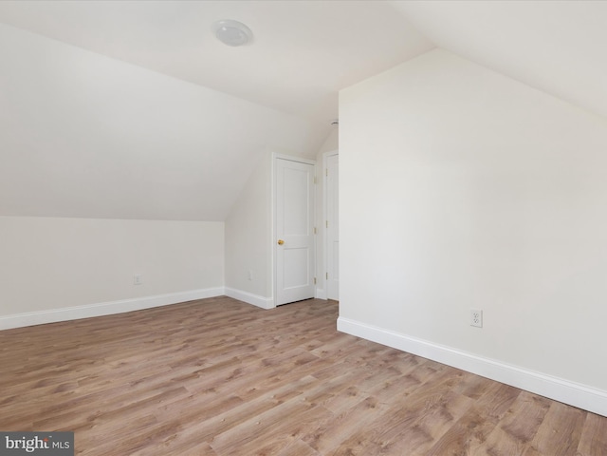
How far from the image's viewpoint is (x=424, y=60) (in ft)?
8.14

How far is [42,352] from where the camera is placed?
8.42 feet

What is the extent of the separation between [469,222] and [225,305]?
10.5 feet

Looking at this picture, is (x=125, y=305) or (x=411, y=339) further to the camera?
(x=125, y=305)

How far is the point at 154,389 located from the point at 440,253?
89.6 inches

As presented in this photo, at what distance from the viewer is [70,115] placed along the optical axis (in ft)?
8.73

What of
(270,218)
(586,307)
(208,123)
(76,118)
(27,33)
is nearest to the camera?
(586,307)

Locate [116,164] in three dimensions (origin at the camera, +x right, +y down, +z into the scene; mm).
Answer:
(-1999, -673, 3229)

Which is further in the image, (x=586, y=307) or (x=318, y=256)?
(x=318, y=256)

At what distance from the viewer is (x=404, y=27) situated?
2.12 m

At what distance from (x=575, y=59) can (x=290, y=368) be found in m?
2.37

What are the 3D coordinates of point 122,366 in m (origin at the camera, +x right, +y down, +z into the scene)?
(-1.40, 1.07, 2.34)

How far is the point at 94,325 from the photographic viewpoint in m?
3.30

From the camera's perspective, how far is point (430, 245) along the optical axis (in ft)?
8.03

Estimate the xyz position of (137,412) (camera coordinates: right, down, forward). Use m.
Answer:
(-0.95, 1.06, 1.74)

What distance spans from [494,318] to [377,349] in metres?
0.96

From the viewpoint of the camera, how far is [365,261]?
2.90 m

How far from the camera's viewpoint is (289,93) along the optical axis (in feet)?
10.3

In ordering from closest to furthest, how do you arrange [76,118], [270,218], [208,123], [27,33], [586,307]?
1. [586,307]
2. [27,33]
3. [76,118]
4. [208,123]
5. [270,218]

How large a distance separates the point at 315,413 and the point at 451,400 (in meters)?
0.86

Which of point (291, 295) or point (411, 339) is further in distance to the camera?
point (291, 295)

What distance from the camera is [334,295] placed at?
4297 mm

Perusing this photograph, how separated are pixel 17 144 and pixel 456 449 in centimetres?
390
